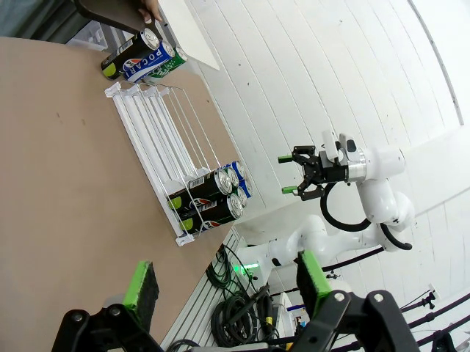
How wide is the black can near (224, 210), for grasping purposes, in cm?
5.3 centimetres
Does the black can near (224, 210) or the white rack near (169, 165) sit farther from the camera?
the white rack
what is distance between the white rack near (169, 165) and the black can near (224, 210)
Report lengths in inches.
7.7 inches
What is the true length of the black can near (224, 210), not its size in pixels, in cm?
14.2 centimetres
